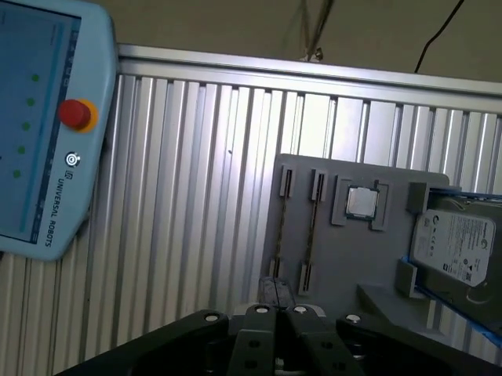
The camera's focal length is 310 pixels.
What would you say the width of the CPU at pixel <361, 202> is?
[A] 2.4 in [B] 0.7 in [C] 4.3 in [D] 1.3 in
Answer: [D] 1.3 in
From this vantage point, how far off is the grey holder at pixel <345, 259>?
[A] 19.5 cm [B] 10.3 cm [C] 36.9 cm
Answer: [C] 36.9 cm
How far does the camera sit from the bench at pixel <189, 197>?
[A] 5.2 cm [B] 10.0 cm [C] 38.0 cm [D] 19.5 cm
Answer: [C] 38.0 cm
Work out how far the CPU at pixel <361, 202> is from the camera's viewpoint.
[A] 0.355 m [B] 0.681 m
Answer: [A] 0.355 m
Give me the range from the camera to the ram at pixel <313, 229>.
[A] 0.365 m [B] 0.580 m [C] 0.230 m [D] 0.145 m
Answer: [A] 0.365 m
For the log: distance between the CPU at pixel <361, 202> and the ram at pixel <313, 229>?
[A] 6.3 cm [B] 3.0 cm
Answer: [A] 6.3 cm
